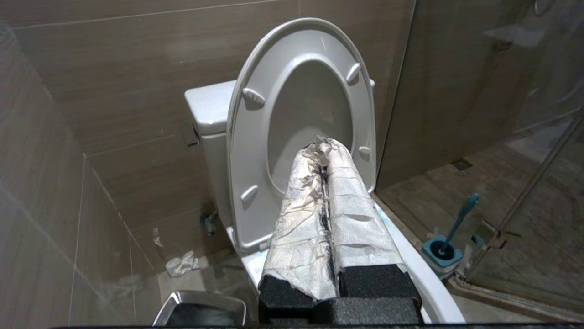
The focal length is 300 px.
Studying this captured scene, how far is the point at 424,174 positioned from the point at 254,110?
74.3 centimetres

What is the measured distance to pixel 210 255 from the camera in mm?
1211

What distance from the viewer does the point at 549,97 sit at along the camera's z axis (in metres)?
0.65

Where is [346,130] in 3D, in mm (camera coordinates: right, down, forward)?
(126, -84, 691)

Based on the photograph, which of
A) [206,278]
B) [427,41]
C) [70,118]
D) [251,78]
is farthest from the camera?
[206,278]

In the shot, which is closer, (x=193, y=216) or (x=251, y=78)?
(x=251, y=78)

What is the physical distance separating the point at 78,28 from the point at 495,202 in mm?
1097

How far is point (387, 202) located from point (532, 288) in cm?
55.1

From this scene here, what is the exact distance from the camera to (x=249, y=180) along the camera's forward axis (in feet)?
2.02

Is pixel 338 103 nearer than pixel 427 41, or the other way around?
pixel 338 103

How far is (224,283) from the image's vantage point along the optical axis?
1118mm

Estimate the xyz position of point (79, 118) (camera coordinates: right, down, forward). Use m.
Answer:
(-0.505, -0.114, 0.702)

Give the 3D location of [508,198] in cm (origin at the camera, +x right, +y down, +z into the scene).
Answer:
(58.2, 8.7, 79.7)

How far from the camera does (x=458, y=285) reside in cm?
102.7

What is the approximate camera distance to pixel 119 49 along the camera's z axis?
652 millimetres

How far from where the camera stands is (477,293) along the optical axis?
1.00 metres

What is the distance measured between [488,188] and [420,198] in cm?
27.6

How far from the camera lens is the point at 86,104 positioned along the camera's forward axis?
27.20 inches

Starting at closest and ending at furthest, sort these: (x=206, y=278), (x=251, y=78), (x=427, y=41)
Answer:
(x=251, y=78) → (x=427, y=41) → (x=206, y=278)

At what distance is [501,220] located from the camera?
831 mm

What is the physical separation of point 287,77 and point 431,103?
0.59 metres

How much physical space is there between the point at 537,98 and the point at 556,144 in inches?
4.48

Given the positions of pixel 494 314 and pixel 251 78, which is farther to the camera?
pixel 494 314
